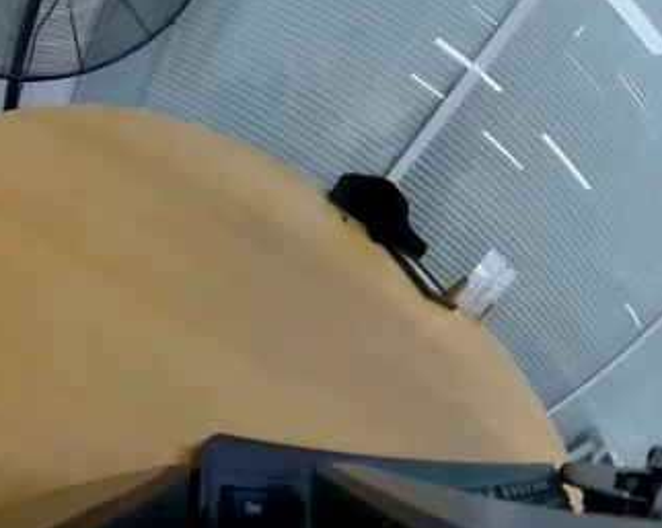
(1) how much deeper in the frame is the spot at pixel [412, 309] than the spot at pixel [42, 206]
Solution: 0.300m farther.
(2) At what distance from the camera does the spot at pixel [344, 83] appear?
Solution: It's 0.813m away.
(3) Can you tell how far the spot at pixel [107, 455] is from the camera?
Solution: The camera is 0.076m from the spot at pixel [107, 455].
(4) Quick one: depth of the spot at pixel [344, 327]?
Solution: 0.266m, roughly.
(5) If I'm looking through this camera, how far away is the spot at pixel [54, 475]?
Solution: The camera is 0.059m from the spot at pixel [54, 475].
